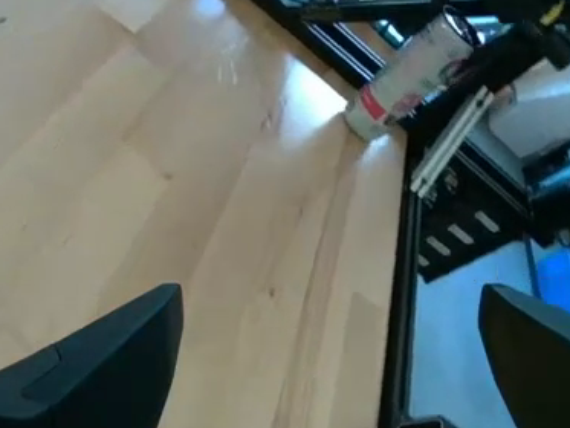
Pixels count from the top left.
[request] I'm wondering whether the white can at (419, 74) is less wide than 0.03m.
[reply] No
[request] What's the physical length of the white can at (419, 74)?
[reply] 0.161m
